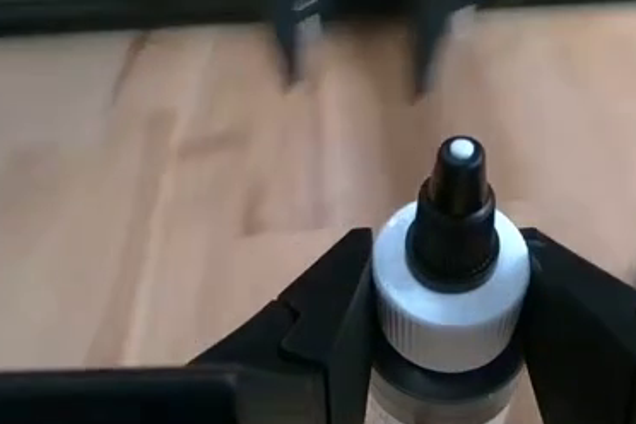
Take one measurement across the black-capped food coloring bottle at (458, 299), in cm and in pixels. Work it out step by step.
Real size ≈ 2.3 cm
Edge pixels: (378, 297), (522, 302)
Size in pixels = √((522 - 378)² + (302 - 297)²) = 144 px
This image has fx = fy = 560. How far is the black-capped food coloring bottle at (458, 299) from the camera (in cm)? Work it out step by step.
Distance = focal length · real size / size in pixels = 560 · 2.3 / 144 = 8.9 cm
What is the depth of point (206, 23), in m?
0.390
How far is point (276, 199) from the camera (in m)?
0.287
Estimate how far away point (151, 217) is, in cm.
27.8
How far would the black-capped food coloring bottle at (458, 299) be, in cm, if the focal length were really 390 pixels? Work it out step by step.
Distance = focal length · real size / size in pixels = 390 · 2.3 / 144 = 6.2 cm
